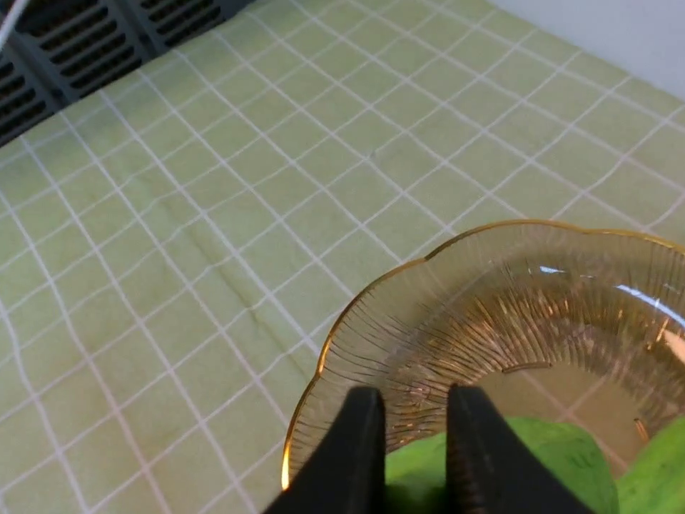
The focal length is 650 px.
depth offset the spot at <661, 209> relative to the spot at <502, 492> (centimeters) = 31.5
the spot at <90, 248> or the spot at <33, 436> in front = spot at <33, 436>
sensor-to-spot at <100, 231> distance (centimeters) = 53.4
the spot at <312, 356> observed depth (centimeters) = 40.3
